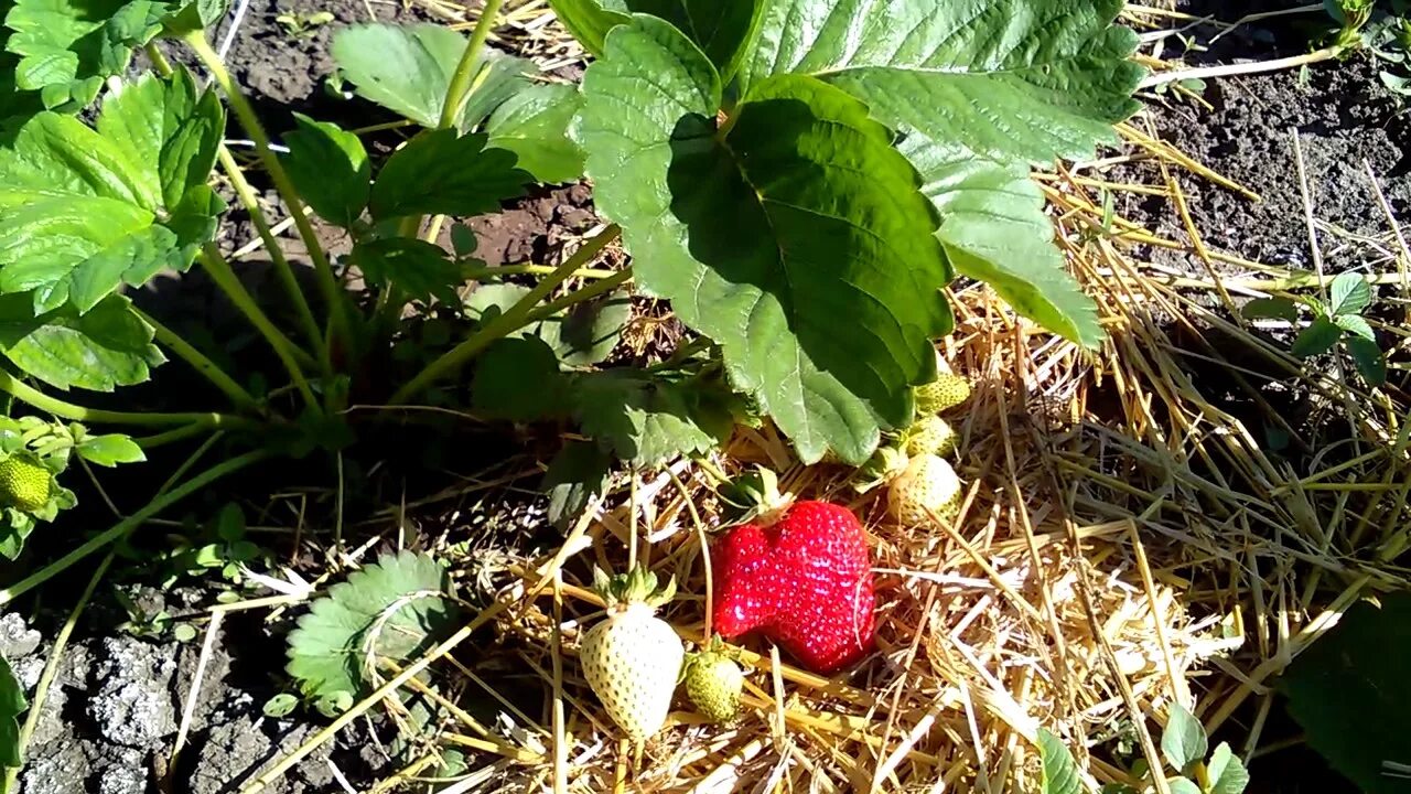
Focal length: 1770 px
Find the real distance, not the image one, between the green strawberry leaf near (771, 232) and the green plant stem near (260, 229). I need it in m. 0.118 m
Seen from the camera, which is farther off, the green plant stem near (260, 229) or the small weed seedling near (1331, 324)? The small weed seedling
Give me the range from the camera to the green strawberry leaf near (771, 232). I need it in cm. 35.5 cm
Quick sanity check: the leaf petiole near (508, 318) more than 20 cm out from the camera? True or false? True
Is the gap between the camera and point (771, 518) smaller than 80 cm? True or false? True
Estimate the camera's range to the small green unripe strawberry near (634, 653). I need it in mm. 377 mm
